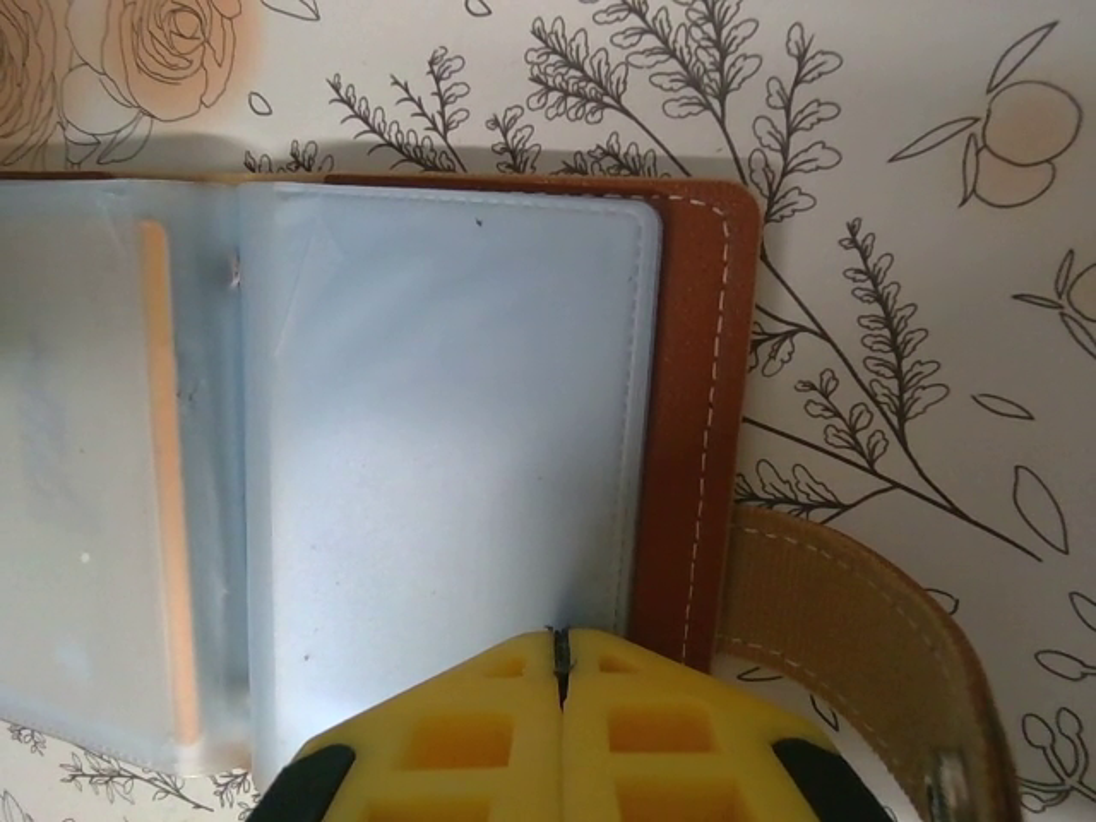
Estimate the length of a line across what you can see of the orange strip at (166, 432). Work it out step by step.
True size ≈ 8.5 cm
Edges: (152, 222), (187, 744)
Apparent size = √((187 - 152)² + (744 - 222)²) = 523 px
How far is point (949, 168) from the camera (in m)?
0.08
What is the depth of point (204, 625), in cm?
10.7
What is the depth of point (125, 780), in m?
0.14
